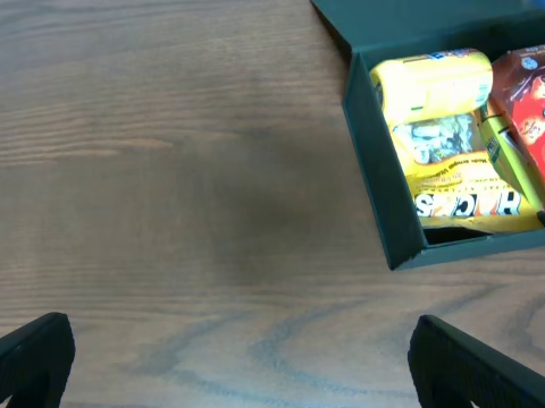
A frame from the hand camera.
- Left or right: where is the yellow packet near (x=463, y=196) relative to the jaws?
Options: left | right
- right
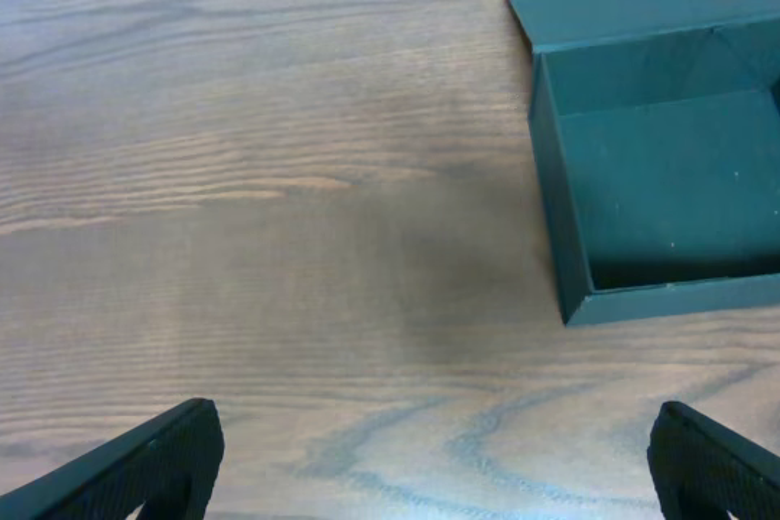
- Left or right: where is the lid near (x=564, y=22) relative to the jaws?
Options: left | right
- right
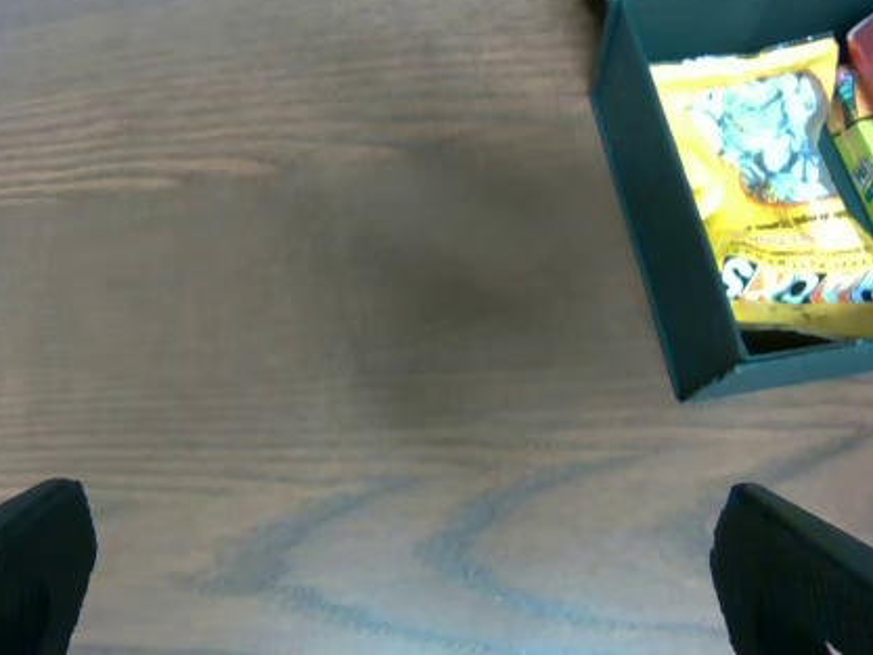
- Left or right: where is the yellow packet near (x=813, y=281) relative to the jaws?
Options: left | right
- right
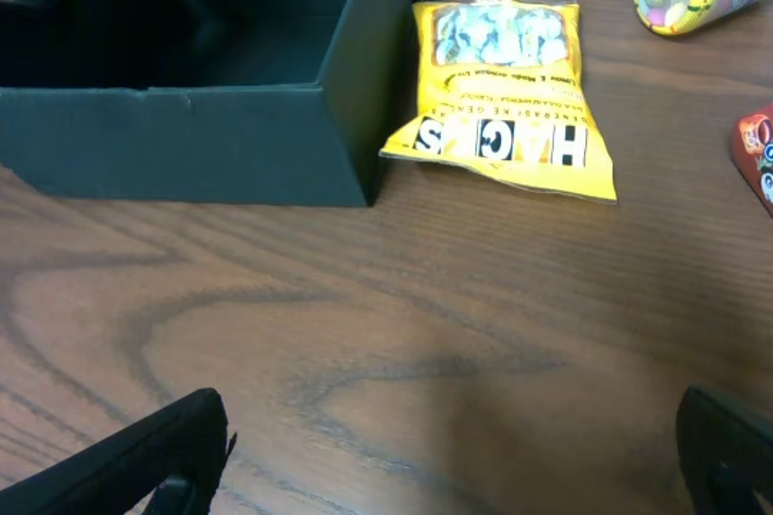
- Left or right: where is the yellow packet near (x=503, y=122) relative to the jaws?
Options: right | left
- right
